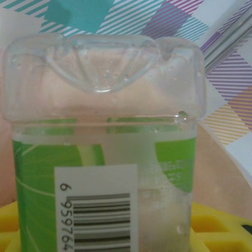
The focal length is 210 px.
How do I reposition the tool tip sideways and up or down so it's aimed at the green label at (104,158)?
(A) 0.0 inches left and 1.7 inches down
(B) 0.0 inches left and 1.7 inches up
(B)
